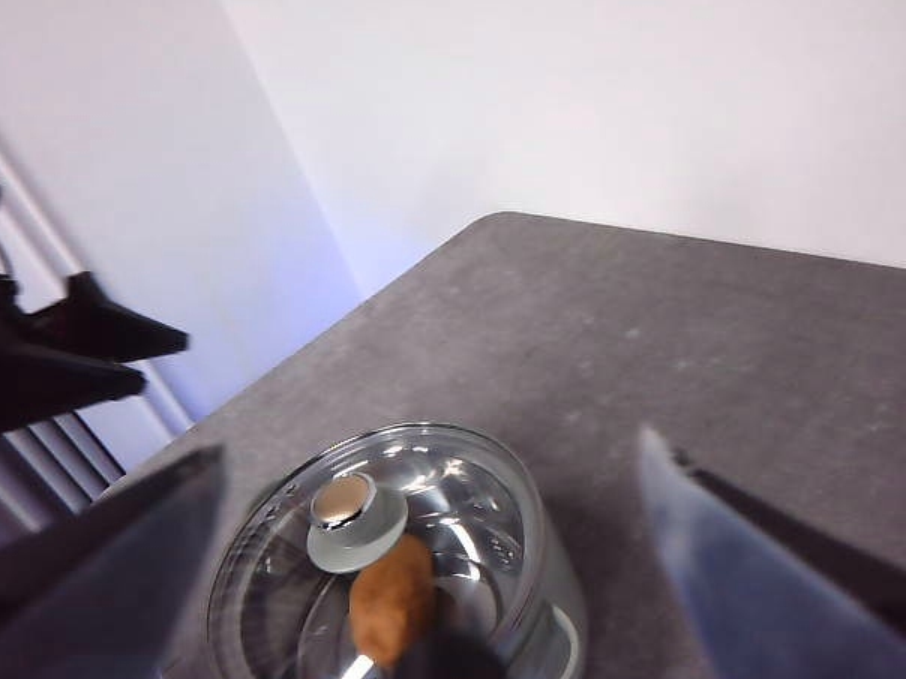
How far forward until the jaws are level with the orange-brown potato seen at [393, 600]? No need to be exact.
25 cm along the approach axis.
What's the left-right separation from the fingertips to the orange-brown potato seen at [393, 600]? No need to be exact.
3 cm left, more or less.
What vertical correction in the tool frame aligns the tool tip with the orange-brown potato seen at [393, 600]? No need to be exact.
Jog 27 cm down.
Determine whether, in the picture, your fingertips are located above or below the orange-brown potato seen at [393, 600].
The fingertips appear above the orange-brown potato seen at [393, 600] in the picture.
